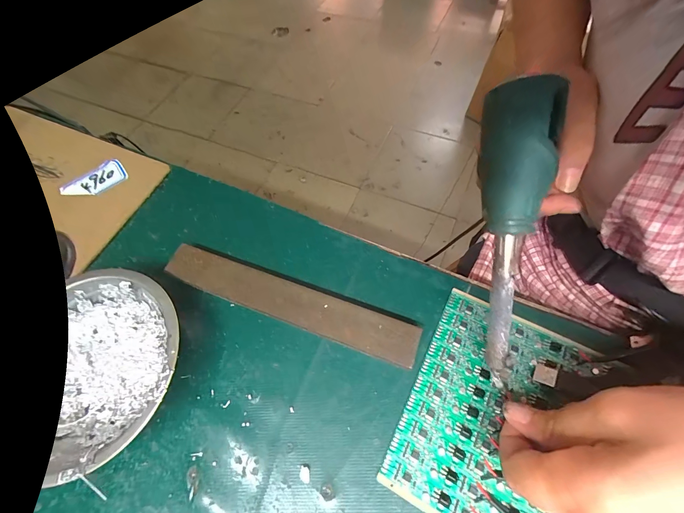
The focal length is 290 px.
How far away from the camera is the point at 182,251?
0.243 m

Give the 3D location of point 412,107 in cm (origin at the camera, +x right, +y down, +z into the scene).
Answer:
(35.2, -74.1, 145.3)

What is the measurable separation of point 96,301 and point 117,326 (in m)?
0.025

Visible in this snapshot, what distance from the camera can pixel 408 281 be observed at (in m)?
0.241

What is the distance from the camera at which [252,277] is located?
0.232 meters

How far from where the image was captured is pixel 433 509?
17.6 cm

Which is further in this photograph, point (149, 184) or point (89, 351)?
point (149, 184)

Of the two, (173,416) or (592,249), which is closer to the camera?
(173,416)

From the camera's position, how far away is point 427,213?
1.070m

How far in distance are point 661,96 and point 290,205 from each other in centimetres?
95.3

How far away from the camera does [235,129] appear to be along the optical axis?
3.423ft

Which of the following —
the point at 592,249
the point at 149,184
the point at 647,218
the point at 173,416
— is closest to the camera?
the point at 647,218

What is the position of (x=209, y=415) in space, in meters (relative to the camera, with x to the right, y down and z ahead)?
(-0.094, 0.112, 0.206)

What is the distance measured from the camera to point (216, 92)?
41.14 inches

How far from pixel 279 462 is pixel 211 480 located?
45 millimetres

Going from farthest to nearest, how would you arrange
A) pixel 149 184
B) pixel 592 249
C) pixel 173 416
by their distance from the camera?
1. pixel 149 184
2. pixel 592 249
3. pixel 173 416

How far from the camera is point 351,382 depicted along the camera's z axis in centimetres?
21.2

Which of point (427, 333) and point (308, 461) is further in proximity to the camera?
point (427, 333)

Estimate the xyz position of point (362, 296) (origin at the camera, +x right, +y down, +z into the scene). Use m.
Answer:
(0.017, 0.033, 0.238)

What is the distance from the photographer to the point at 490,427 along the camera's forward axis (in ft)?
0.635

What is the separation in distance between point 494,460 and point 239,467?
164 mm

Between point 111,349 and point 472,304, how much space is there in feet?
0.919

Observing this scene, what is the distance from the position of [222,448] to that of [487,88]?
4.867 ft
